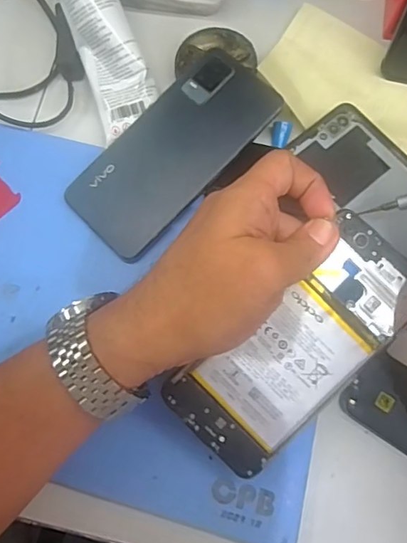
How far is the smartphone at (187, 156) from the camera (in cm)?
35.0
